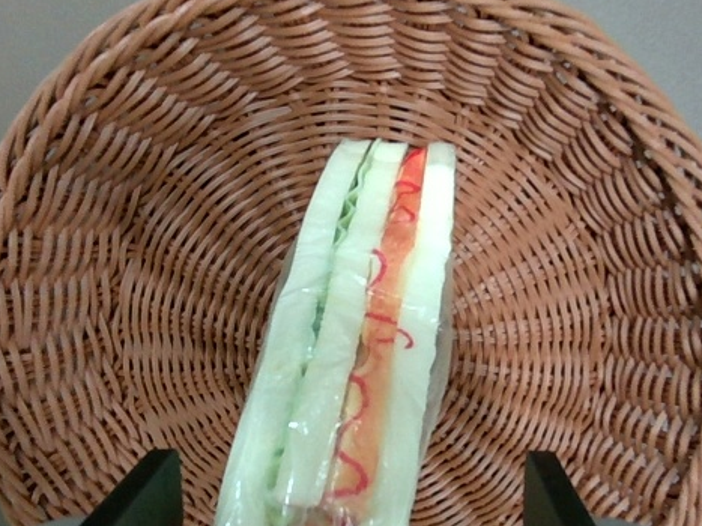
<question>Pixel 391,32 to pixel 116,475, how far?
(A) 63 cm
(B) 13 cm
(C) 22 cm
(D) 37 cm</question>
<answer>C</answer>
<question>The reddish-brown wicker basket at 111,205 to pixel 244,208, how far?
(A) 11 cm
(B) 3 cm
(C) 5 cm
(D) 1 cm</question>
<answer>C</answer>
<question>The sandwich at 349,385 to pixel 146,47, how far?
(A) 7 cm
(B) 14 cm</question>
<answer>B</answer>
